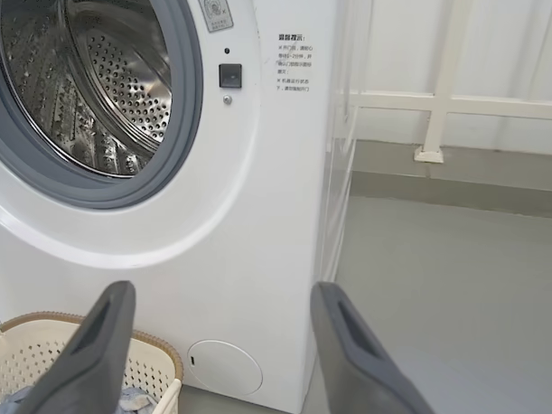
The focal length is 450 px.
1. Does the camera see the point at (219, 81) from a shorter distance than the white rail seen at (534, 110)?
yes
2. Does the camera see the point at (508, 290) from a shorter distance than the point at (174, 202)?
no
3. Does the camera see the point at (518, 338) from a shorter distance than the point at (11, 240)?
no
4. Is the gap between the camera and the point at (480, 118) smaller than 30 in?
no
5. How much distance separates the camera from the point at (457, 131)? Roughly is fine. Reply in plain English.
The point at (457, 131) is at a depth of 51 in.
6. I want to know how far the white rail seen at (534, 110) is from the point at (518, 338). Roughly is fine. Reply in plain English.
Measured point to point, the white rail seen at (534, 110) and the point at (518, 338) are 23 in apart.
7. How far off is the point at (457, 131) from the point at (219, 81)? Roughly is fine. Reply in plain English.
The estimated distance from the point at (457, 131) to the point at (219, 81) is 41 in.
